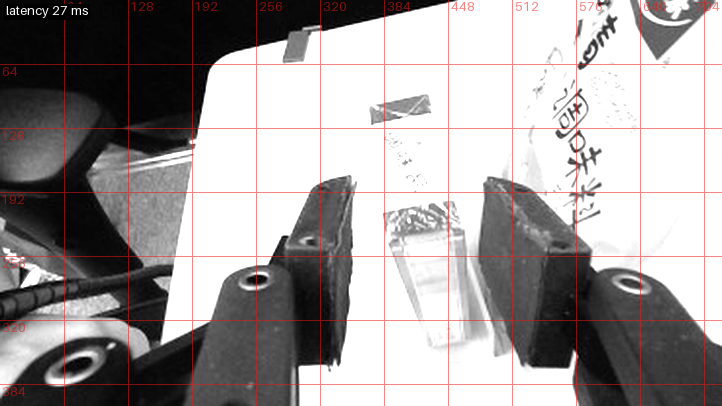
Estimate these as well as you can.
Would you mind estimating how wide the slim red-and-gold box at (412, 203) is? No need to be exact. 2 cm
